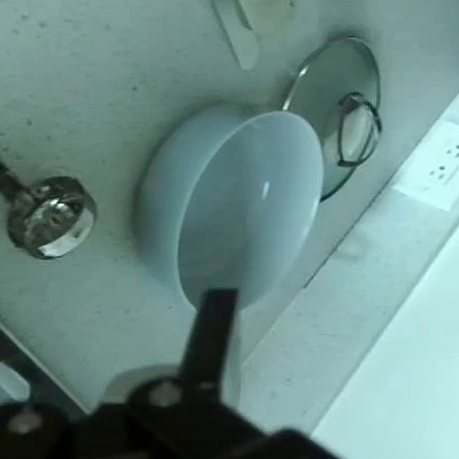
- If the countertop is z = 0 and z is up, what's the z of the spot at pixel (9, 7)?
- about 0 millimetres
